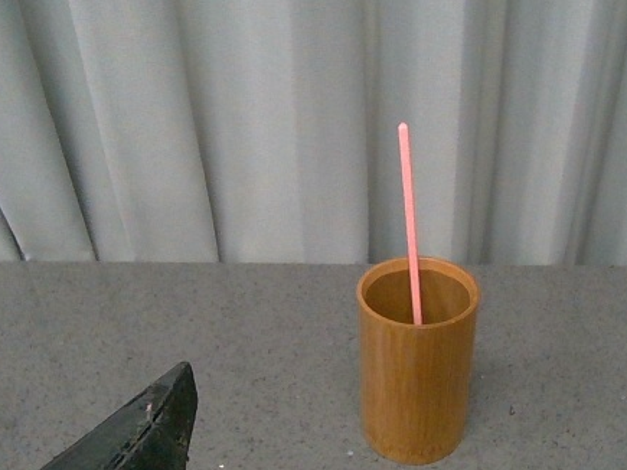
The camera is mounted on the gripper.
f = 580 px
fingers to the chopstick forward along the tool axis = 29.1 cm
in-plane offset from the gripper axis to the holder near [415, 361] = right by 1.9 cm, then down by 17.4 cm
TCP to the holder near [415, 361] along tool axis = 20.4 cm
